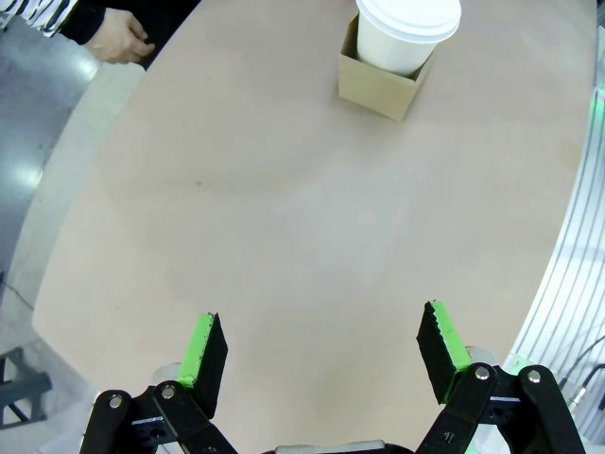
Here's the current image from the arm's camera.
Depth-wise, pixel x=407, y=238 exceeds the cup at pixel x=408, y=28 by 152 mm.
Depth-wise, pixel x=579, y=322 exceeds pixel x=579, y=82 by 93 mm.
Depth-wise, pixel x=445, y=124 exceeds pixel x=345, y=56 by 79 mm.
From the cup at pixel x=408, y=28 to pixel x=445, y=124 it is 189 mm.
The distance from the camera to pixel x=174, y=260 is 394 mm.
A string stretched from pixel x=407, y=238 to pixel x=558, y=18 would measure 495 mm.
